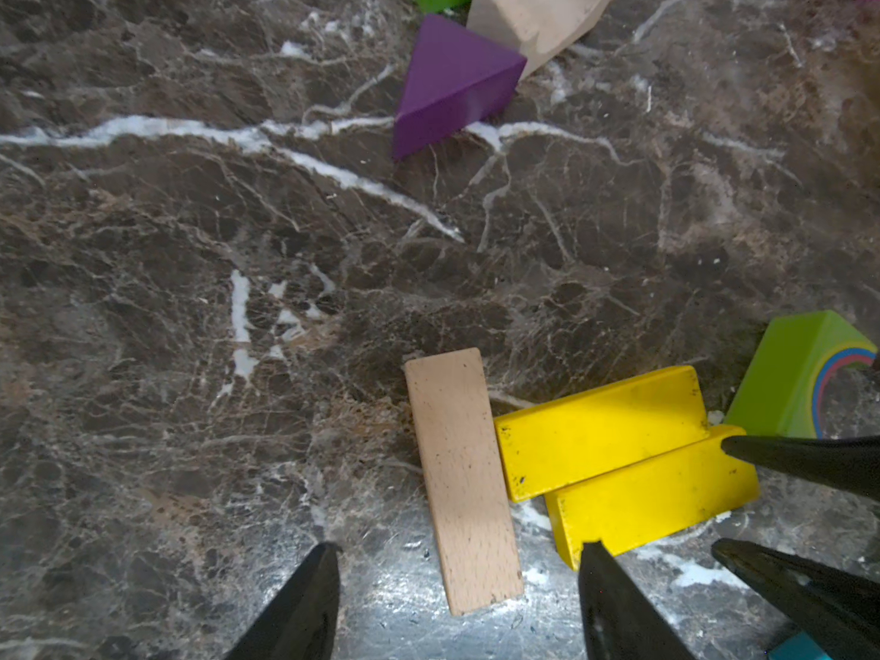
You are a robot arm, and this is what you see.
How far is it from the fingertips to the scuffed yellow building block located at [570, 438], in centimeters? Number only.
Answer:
7.8
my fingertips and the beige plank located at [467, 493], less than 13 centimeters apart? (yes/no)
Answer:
yes
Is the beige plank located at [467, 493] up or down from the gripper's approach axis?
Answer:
down
